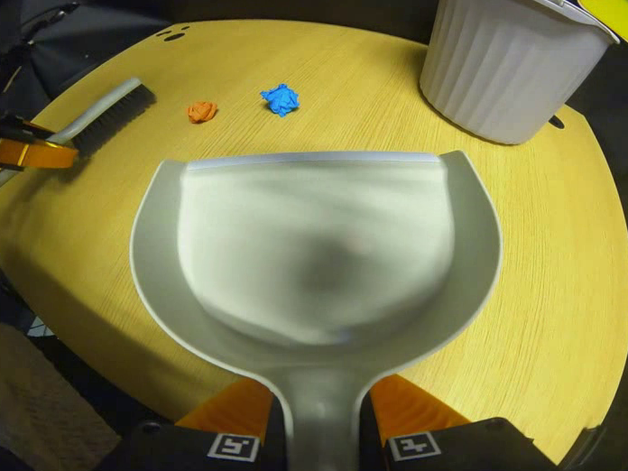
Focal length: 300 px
1. I'd like to know the distance between the bin at (508, 73) and the dustpan at (316, 250). [inches]
I get 9.4 inches.
2. Depth estimate for the dustpan at (316, 250), please. [inches]
The dustpan at (316, 250) sits about 7.2 inches away.
3. From this vantage point, how far off is the bin at (508, 73)? [inches]
The depth is 6.7 inches.
4. Can you estimate how far point (366, 101) is from point (323, 334)? [inches]
roughly 10.4 inches
5. Checking: how far is point (366, 101) from my camera right now? [inches]
I'd estimate 11.0 inches.
6. Point (220, 410) closer than 6 inches to the lens? Reply YES or NO.
YES
7. So how far away from us is point (184, 264) in this picture? [inches]
Roughly 6.9 inches from the viewpoint.
8. What's the depth of point (233, 256) in this frame? [inches]
7.1 inches.
